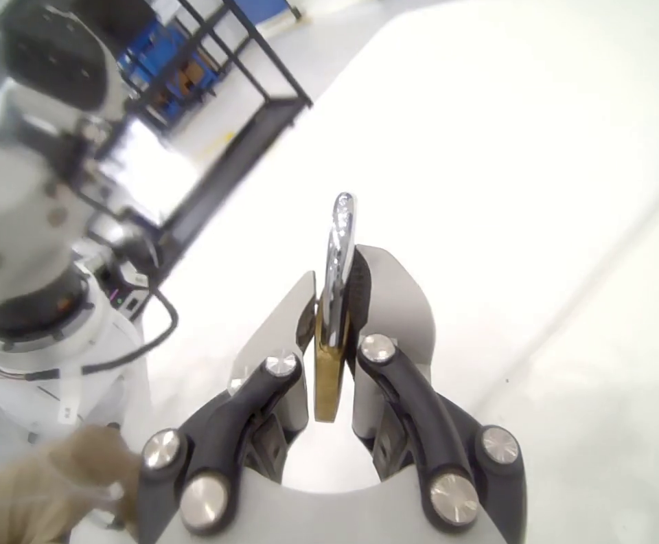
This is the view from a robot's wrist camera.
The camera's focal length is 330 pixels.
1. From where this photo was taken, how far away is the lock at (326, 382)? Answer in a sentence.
Seen from the camera, the lock at (326, 382) lies at a depth of 97mm.
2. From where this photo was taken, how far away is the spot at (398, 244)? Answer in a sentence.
Seen from the camera, the spot at (398, 244) lies at a depth of 256mm.
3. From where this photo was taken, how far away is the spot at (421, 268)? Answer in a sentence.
Seen from the camera, the spot at (421, 268) lies at a depth of 231mm.
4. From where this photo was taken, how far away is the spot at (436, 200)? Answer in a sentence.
Seen from the camera, the spot at (436, 200) lies at a depth of 252mm.
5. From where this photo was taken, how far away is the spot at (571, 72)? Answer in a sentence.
Seen from the camera, the spot at (571, 72) lies at a depth of 224mm.
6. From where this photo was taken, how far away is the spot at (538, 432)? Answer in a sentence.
Seen from the camera, the spot at (538, 432) lies at a depth of 143mm.
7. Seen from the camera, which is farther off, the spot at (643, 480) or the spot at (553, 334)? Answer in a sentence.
Looking at the spot at (643, 480) and the spot at (553, 334), the one further back is the spot at (553, 334).
